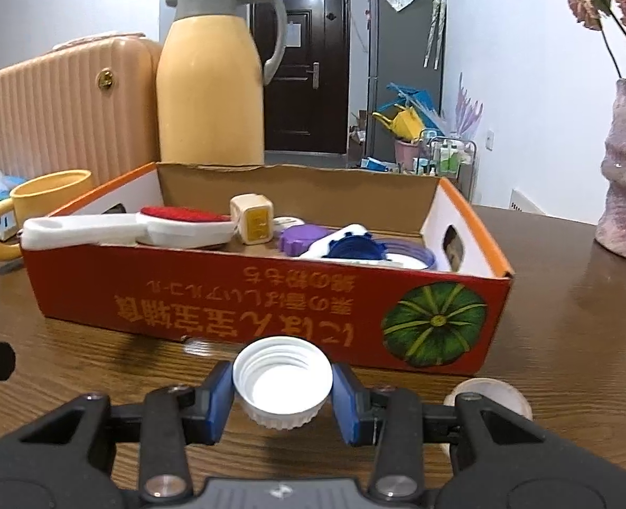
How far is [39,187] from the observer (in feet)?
1.22

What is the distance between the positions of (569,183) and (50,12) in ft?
11.62

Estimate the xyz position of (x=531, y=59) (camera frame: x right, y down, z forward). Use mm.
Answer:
(817, -724, 1161)

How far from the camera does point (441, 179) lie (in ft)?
1.28

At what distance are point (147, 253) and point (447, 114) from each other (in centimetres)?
270.7

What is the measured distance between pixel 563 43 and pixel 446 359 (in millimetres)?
1224

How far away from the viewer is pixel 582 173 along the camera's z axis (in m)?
0.89

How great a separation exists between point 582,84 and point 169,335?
3.863 ft

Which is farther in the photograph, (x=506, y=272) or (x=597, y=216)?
(x=597, y=216)

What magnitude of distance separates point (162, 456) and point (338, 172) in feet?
1.23

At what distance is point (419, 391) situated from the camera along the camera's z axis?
0.21 metres

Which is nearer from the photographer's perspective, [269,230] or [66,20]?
[269,230]

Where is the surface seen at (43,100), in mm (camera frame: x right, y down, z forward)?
(-373, -226, 428)

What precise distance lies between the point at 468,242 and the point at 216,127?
32.5 cm

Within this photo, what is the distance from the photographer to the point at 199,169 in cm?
42.5

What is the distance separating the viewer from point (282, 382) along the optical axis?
14.1 cm

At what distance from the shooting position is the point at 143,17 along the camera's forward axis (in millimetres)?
2222

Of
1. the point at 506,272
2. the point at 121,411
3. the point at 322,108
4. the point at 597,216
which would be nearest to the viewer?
the point at 121,411

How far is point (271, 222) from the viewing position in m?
0.39

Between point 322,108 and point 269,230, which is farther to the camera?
point 322,108

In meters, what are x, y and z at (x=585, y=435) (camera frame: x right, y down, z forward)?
(0.165, 0.103, 0.174)

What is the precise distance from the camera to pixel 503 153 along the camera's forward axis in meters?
1.51

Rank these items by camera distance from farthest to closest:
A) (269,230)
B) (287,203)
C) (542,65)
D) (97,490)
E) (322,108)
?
(322,108) → (542,65) → (287,203) → (269,230) → (97,490)
